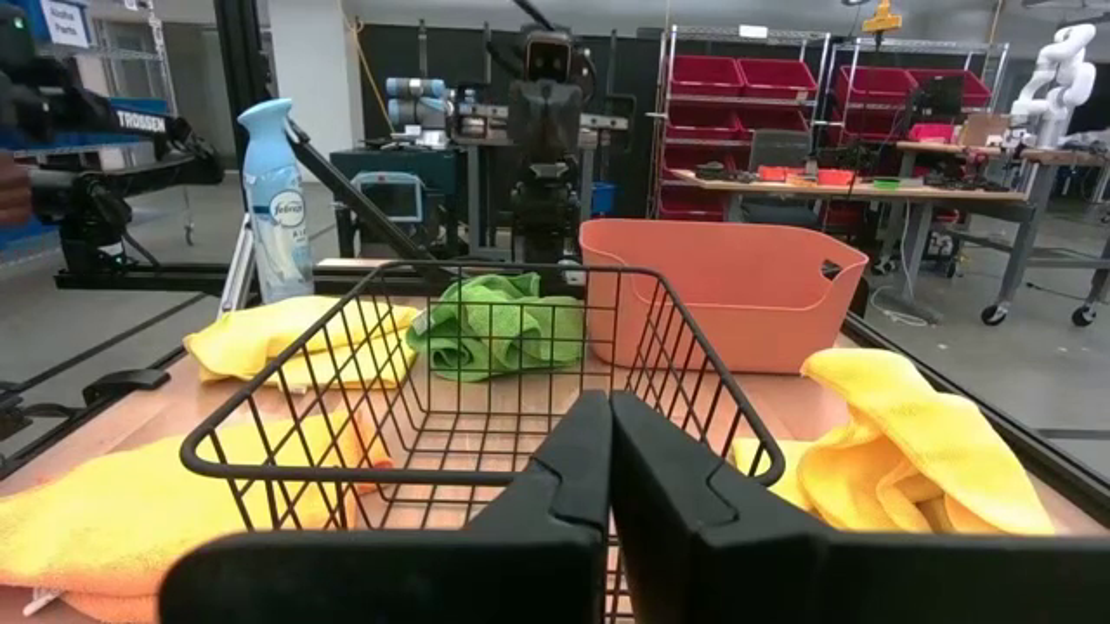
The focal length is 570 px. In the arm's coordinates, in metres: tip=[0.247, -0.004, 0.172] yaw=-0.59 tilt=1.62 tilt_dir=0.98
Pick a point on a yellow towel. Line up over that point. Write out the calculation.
Yellow towel: at (97, 529)
Where the gripper would land: below the picture
Gap right in the picture ≈ -0.240 m
Gap up in the picture ≈ 0.136 m
Picture right, in the arm's axes = (cos(yaw), sin(yaw)) = (cos(-0.59), sin(-0.59)) = (0.831, -0.556)
Picture up, in the arm's axes = (-sin(yaw), cos(yaw)) = (0.556, 0.831)
Move = gap right × picture right + gap up × picture up = -0.240 × (0.831, -0.556) + 0.136 × (0.556, 0.831) = (-0.124, 0.246) m
Target = tip + move = (0.247, -0.004) + (-0.124, 0.246) = (0.123, 0.242) m
Distance to move = √((-0.124)² + 0.246²) = 0.275 m
Already lined up (within 0.02 m)? 0.275 ≥ 0.02, so no
